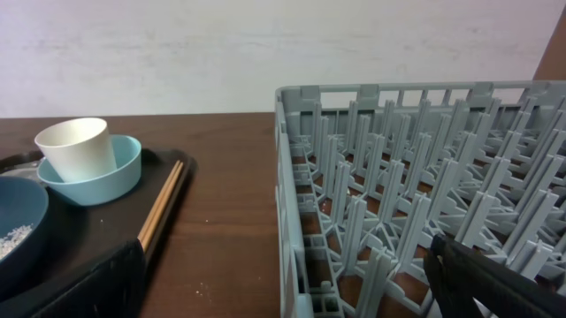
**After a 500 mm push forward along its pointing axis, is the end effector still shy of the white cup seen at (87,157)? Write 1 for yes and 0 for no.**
0

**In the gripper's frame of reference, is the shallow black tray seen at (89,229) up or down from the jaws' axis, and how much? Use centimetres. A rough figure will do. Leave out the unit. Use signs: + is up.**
-14

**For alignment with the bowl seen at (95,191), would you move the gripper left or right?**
left

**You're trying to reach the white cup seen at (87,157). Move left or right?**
left

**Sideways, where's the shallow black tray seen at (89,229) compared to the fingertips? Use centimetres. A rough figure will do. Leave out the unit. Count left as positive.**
22

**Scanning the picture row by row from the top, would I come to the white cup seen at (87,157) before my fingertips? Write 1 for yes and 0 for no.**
1

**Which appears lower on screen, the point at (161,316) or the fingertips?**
the point at (161,316)

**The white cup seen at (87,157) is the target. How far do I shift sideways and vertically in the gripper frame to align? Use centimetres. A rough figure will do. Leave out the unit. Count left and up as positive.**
[23, -7]

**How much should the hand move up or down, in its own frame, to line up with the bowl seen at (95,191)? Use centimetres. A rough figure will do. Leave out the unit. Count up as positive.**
-11

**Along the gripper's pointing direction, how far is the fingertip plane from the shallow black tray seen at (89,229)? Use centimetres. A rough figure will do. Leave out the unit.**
19

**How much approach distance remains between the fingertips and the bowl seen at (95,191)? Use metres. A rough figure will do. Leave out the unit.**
0.22

